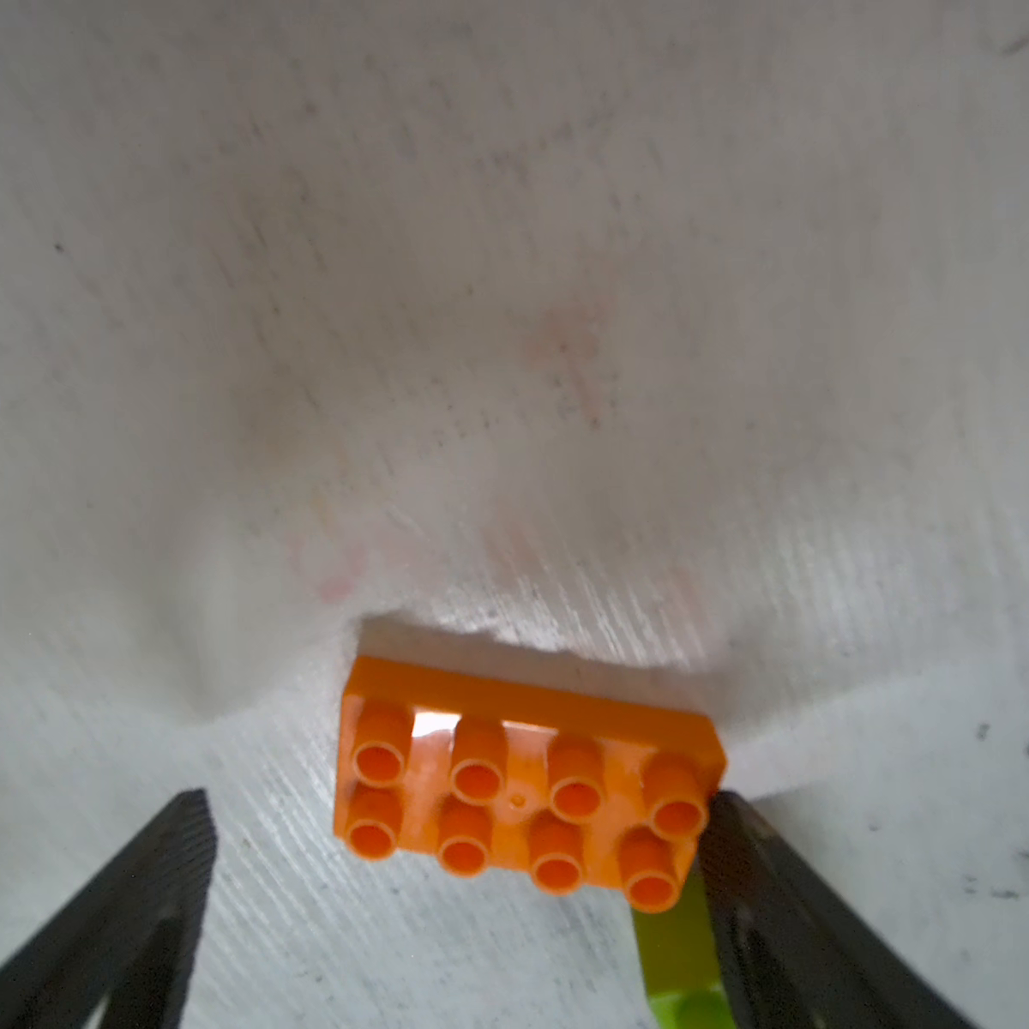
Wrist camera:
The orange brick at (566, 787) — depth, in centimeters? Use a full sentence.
Along the camera's viewing axis, the orange brick at (566, 787) is 9.8 centimeters out.
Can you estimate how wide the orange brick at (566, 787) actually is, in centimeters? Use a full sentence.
The orange brick at (566, 787) is approximately 3.2 centimeters in width.
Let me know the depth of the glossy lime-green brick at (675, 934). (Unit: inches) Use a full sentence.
Looking through the camera, the glossy lime-green brick at (675, 934) is about 4.3 inches away.
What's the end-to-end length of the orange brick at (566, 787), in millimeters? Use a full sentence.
At full length, the orange brick at (566, 787) measures close to 61 millimeters.
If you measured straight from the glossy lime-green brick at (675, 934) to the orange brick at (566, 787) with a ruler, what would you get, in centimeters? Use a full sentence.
In the real scene, the glossy lime-green brick at (675, 934) and the orange brick at (566, 787) are separated by 4.1 centimeters, point to point.
